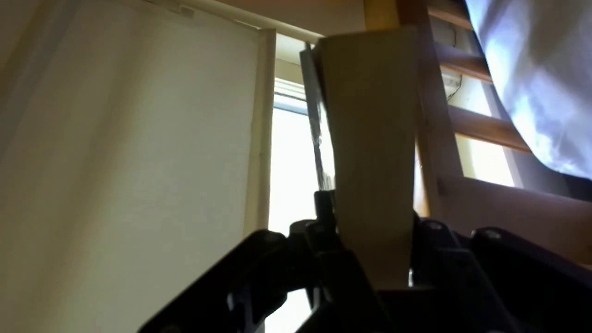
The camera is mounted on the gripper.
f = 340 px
The difference in camera distance, the point at (197,131) minus the point at (27,319), is 10.8 centimeters.
In camera coordinates, the point at (351,219) has a depth of 12.2 centimeters.
From where the picture was taken, the point at (558,122) is about 32.1 centimeters away.
The point at (253,114) appears at a camera distance of 38.3 centimeters.
Measured from the camera, the point at (62,89) is 31.7 centimeters away.
The distance from the camera to the point at (108,205) is 29.3 centimeters.
The point at (62,89) and the point at (197,131) are 12.6 centimeters apart.
